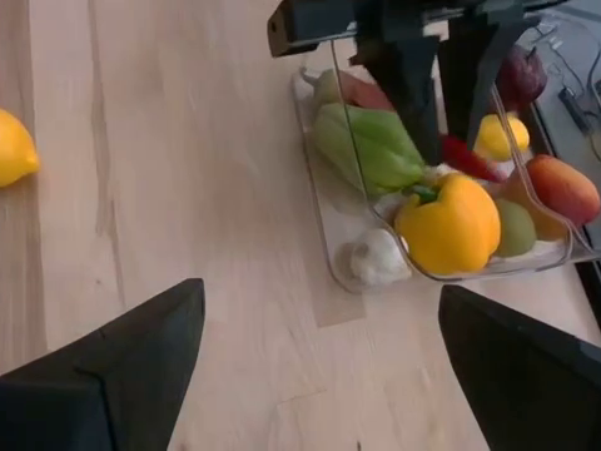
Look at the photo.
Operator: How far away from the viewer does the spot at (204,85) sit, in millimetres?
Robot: 353 millimetres
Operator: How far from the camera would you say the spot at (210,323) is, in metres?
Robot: 0.292 metres
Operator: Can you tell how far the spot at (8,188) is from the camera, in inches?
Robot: 10.4 inches
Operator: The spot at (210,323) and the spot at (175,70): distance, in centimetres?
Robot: 21.6 centimetres
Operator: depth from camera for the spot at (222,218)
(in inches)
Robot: 12.6 inches
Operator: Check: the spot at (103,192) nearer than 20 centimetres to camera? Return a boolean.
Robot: False
